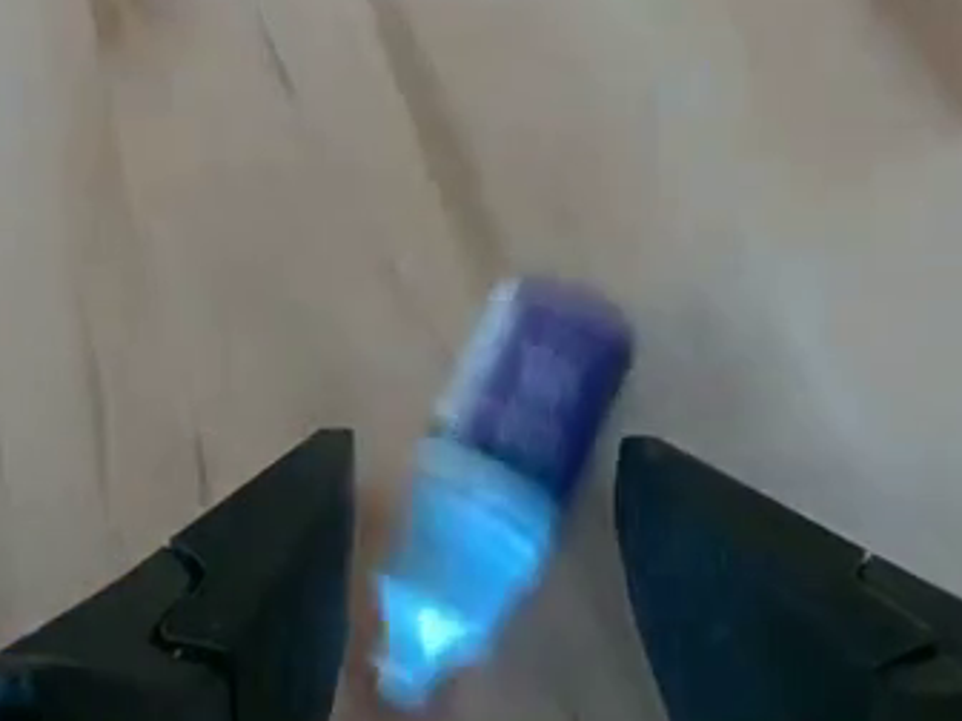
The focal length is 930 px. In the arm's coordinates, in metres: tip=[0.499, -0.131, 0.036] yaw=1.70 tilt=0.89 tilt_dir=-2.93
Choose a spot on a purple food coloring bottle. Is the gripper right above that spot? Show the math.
Purple food coloring bottle: pixel (499, 467)
Where the gripper would land: (503, 480)
Offset right in the picture ≈ -0.001 m
Offset up in the picture ≈ 0.000 m
Picture right, in the arm's axes = (cos(yaw), sin(yaw)) = (cos(1.70), sin(1.70)) = (-0.129, 0.992)
Picture up, in the arm's axes = (-sin(yaw), cos(yaw)) = (-0.992, -0.129)
Move = offset right · picture right + offset up · picture up = -0.001 · (-0.129, 0.992) + 0.000 · (-0.992, -0.129) = (0.000, -0.001) m
Target = tip + move = (0.499, -0.131) + (0.000, -0.001) = (0.499, -0.132) m
Distance to move = √(0.000² + (-0.001)²) = 0.001 m
Lined up (within 0.02 m)? 0.001 < 0.02, so yes
